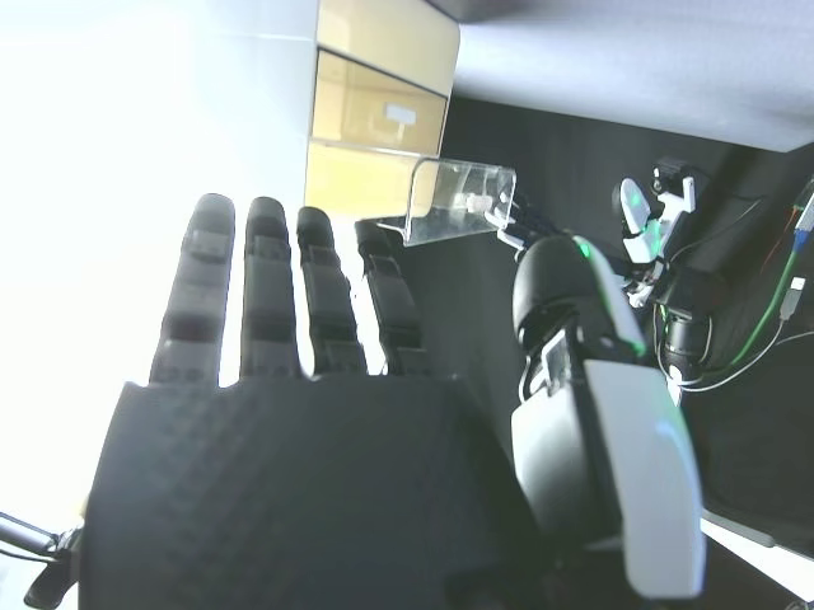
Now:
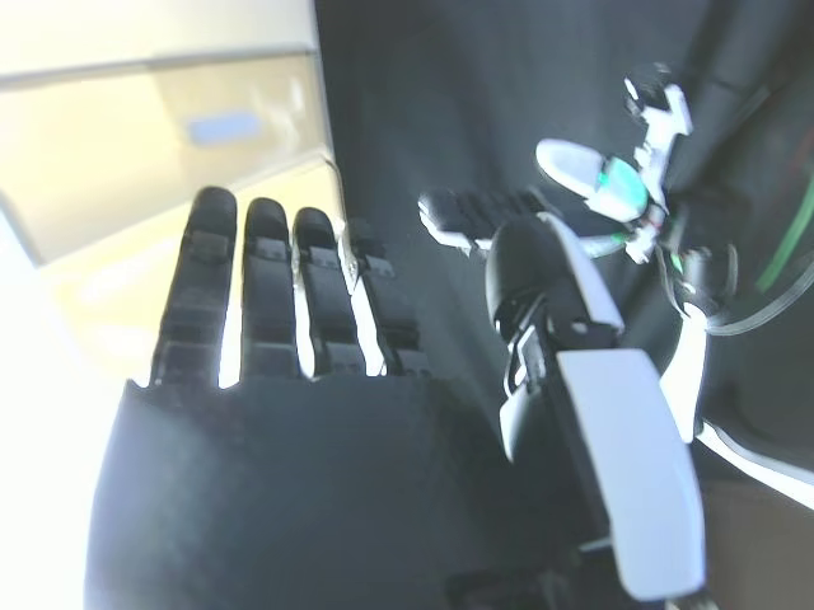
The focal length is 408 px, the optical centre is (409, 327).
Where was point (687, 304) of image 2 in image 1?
[670, 364]
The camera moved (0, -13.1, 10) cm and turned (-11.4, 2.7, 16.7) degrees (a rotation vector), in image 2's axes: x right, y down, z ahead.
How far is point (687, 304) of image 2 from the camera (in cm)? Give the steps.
Match in image 1: (670, 364)
Lens distortion: too large to triangulate
Estimated depth ≈ 44.4 cm
